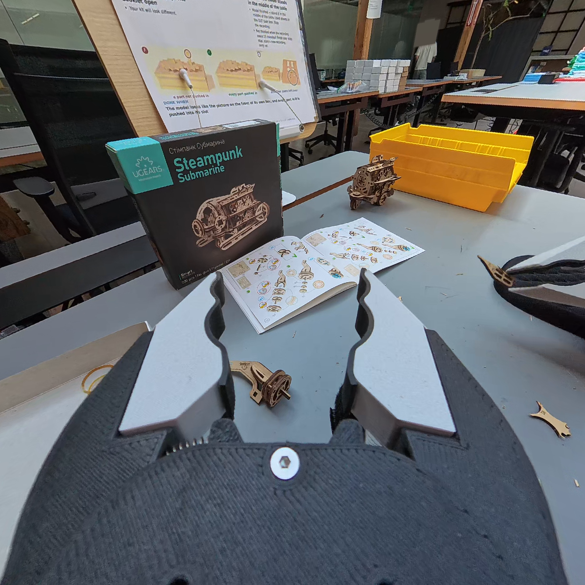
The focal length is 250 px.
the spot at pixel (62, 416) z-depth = 21.6 cm.
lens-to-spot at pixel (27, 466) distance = 19.0 cm.
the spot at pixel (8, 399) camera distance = 21.7 cm.
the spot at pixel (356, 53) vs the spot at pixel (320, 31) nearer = The spot at pixel (356, 53).
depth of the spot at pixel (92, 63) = 79.0 cm.
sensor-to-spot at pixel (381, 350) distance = 8.1 cm.
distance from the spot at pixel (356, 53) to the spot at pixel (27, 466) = 536.7 cm.
